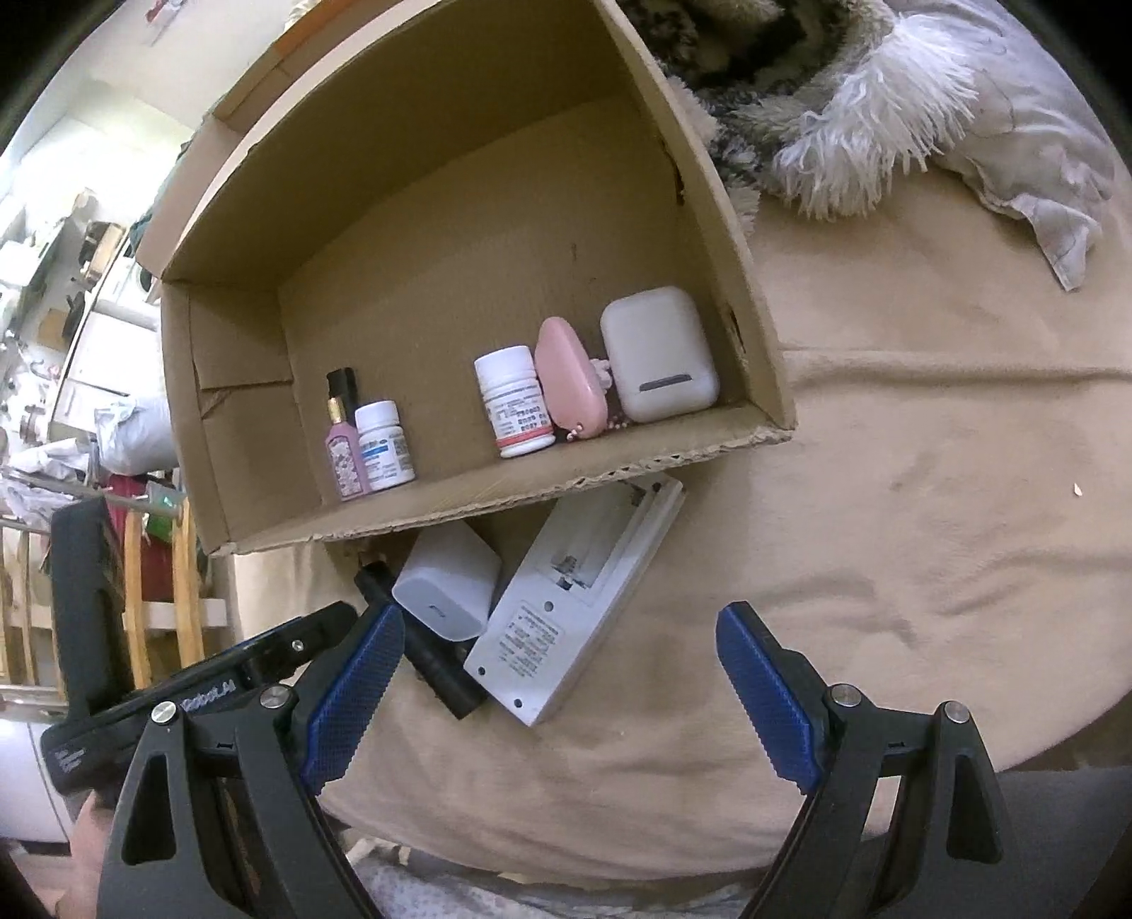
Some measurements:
the white charger block seen at (446,582) real width: 0.041 m.
farthest of the beige blanket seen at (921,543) and the cardboard box seen at (477,170): The cardboard box.
